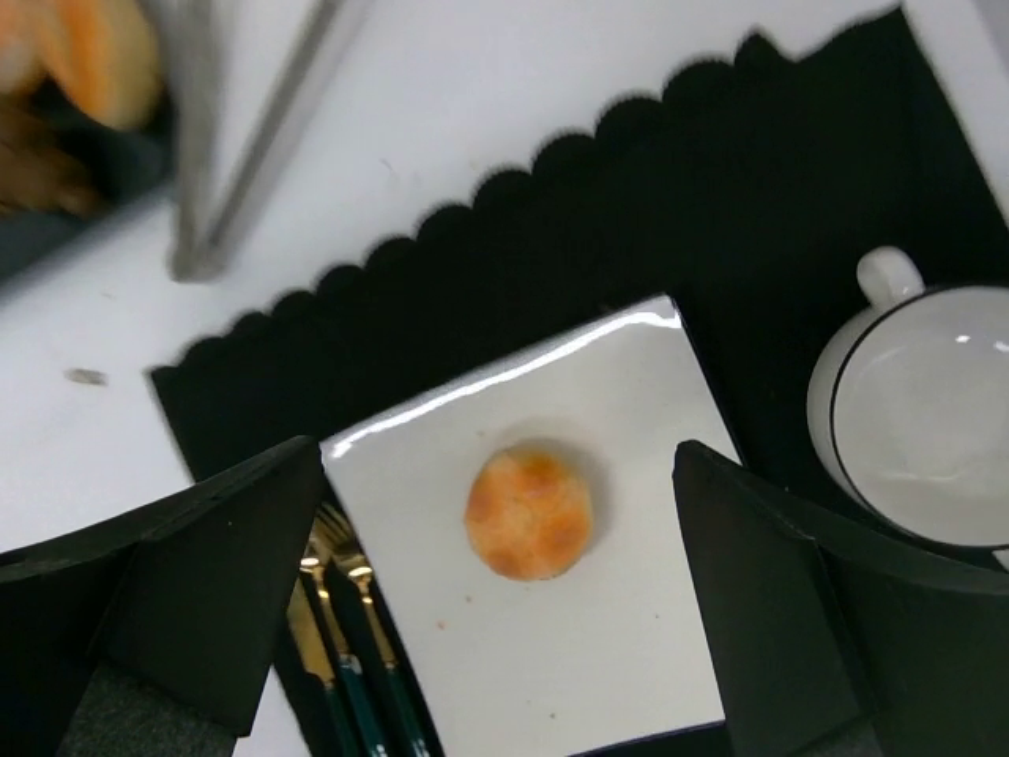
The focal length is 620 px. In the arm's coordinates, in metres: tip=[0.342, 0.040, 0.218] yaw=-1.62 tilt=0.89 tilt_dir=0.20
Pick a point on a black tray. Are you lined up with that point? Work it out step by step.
Black tray: at (128, 164)
Going straight down, the gripper lands at: (608, 407)
Offset right in the image: about -0.312 m
Offset up in the image: about 0.150 m
Image right, in the arm's axes = (cos(yaw), sin(yaw)) = (cos(-1.62), sin(-1.62)) = (-0.049, -0.999)
Image up, in the arm's axes = (-sin(yaw), cos(yaw)) = (0.999, -0.049)
Move = offset right * image right + offset up * image up = -0.312 * (-0.049, -0.999) + 0.150 * (0.999, -0.049) = (0.165, 0.304) m
New position = tip + move = (0.342, 0.040) + (0.165, 0.304) = (0.507, 0.344) m
Length of the move = sqrt(0.165^2 + 0.304^2) = 0.346 m
Lined up (within 0.02 m)? 0.346 >= 0.02, so no
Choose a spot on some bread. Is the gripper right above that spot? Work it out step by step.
Bread: at (527, 519)
Going straight down, the gripper lands at: (608, 407)
Offset right in the image: about -0.033 m
Offset up in the image: about -0.053 m
Image right, in the arm's axes = (cos(yaw), sin(yaw)) = (cos(-1.62), sin(-1.62)) = (-0.049, -0.999)
Image up, in the arm's axes = (-sin(yaw), cos(yaw)) = (0.999, -0.049)
Move = offset right * image right + offset up * image up = -0.033 * (-0.049, -0.999) + (-0.053) * (0.999, -0.049) = (-0.051, 0.036) m
New position = tip + move = (0.342, 0.040) + (-0.051, 0.036) = (0.291, 0.076) m
Length of the move = sqrt((-0.051)^2 + 0.036^2) = 0.062 m
Lined up (within 0.02 m)? 0.062 >= 0.02, so no
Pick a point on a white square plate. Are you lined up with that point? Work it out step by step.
White square plate: at (584, 661)
Going straight down, the gripper lands at: (608, 407)
Offset right in the image: about -0.013 m
Offset up in the image: about -0.139 m
Image right, in the arm's axes = (cos(yaw), sin(yaw)) = (cos(-1.62), sin(-1.62)) = (-0.049, -0.999)
Image up, in the arm's axes = (-sin(yaw), cos(yaw)) = (0.999, -0.049)
Move = offset right * image right + offset up * image up = -0.013 * (-0.049, -0.999) + (-0.139) * (0.999, -0.049) = (-0.138, 0.020) m
New position = tip + move = (0.342, 0.040) + (-0.138, 0.020) = (0.204, 0.060) m
Length of the move = sqrt((-0.138)^2 + 0.020^2) = 0.139 m
Lined up (within 0.02 m)? 0.139 >= 0.02, so no
